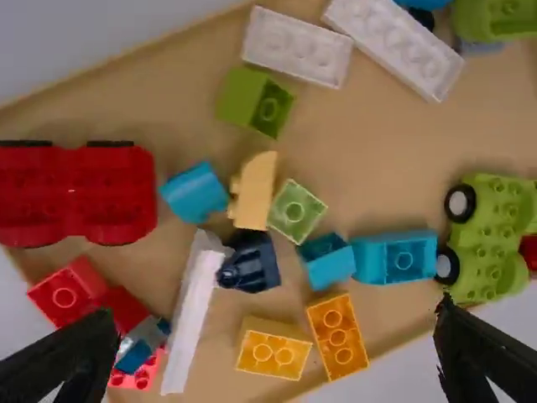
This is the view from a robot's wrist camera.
* **TCP lateral offset to the yellow-orange block at x=274, y=348 (centimeters; positive means right):** -0.1
* **finger-to-orange block at x=337, y=335 gap (centimeters):** 16.0
* **sensor-to-red car distance (centimeters):** 18.4
* **the yellow-orange block at x=274, y=348 axial distance ahead of gripper (centimeters):** 9.0
* **lateral correction for the red car:** left
* **Wrist camera up/down from the tool axis toward the yellow-orange block at x=274, y=348:** down
